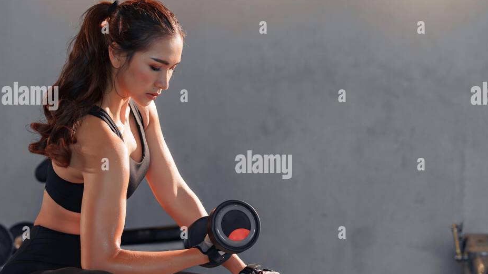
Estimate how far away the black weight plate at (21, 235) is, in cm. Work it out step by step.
Edges: (16, 222), (16, 249)
Physical size ≈ 11.4 cm
Apparent size = 249 − 222 = 27 px
Focal length ≈ 690 px
Distance from the camera = focal length × physical size ÷ apparent size = 690 × 11.4 ÷ 27 = 291.3 cm
